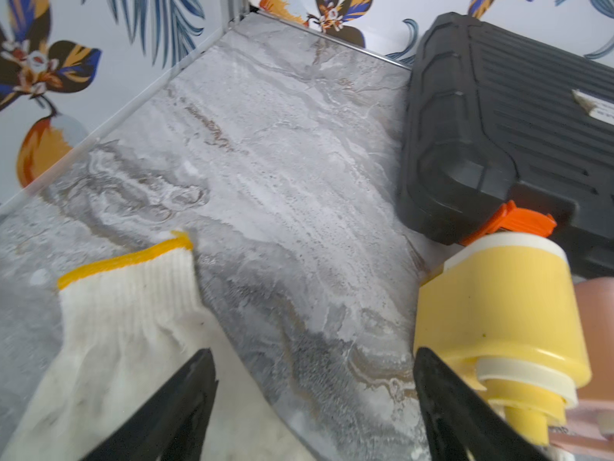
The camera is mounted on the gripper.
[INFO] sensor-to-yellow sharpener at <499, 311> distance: 117 mm.
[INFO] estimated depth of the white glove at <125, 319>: 151 mm.
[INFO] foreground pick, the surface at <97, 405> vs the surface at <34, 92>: The surface at <97, 405>.
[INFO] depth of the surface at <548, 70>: 253 mm.
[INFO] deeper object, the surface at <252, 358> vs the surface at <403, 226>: The surface at <403, 226>.
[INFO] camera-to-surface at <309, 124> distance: 273 mm.
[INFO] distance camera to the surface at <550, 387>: 102 mm.
